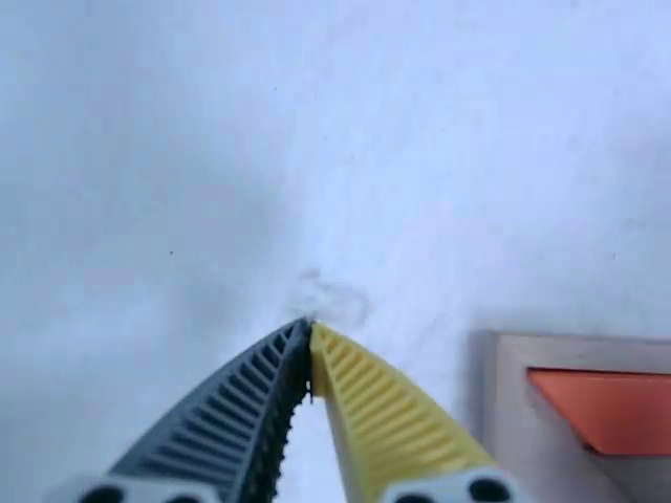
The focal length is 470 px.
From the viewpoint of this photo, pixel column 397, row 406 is 10 cm away.
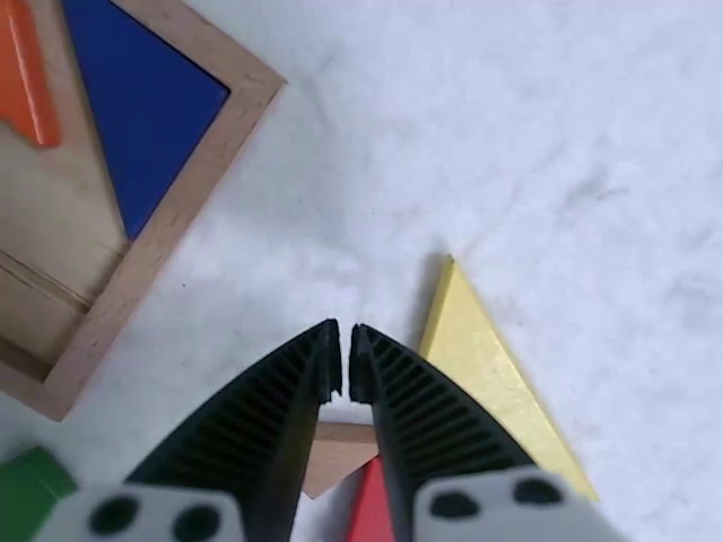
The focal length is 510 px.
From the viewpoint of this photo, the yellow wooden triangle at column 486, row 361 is 15 cm away.
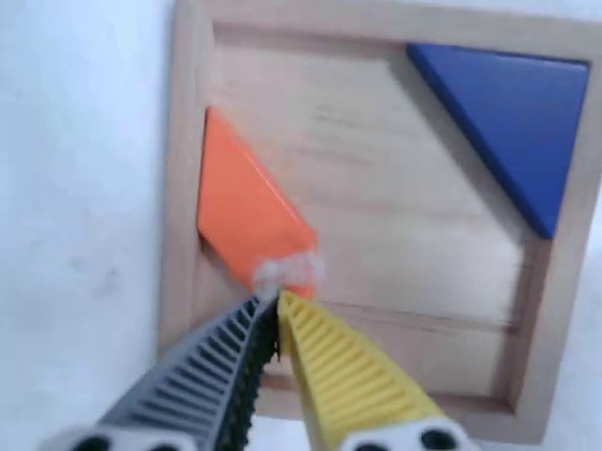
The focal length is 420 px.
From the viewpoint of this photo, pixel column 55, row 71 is 12 cm away.
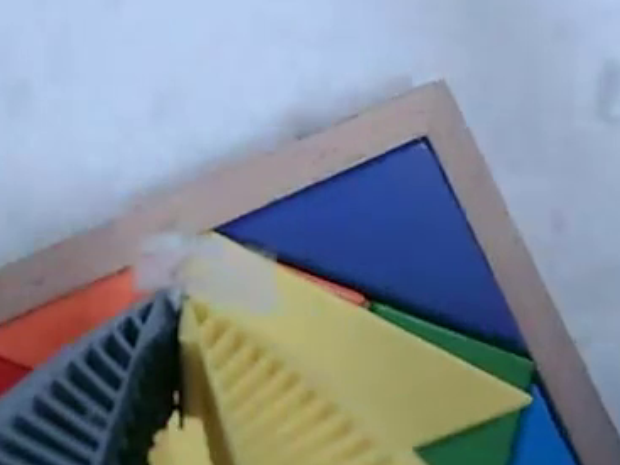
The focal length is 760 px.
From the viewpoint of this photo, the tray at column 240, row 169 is 15 cm away.
